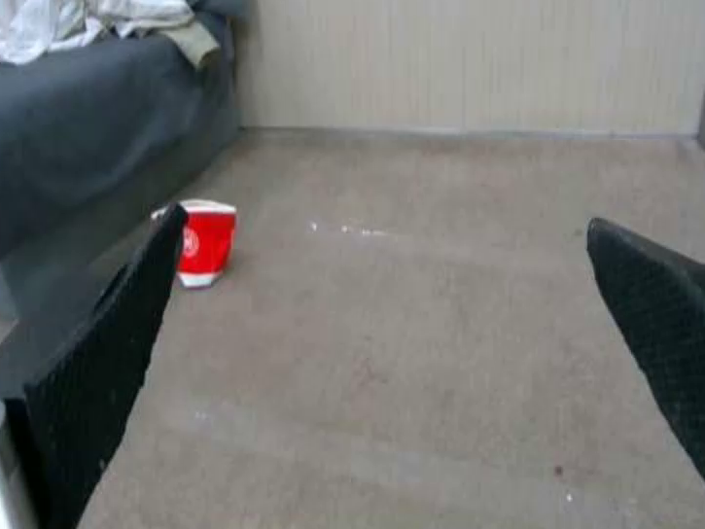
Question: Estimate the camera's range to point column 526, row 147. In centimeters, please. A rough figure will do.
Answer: 113 cm

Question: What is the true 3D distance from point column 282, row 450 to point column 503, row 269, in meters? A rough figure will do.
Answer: 0.43 m

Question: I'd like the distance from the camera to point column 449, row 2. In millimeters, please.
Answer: 1120 mm

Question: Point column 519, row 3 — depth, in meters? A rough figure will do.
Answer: 1.08 m

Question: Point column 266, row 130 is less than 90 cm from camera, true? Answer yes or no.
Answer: no

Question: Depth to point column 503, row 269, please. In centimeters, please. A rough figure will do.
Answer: 79 cm

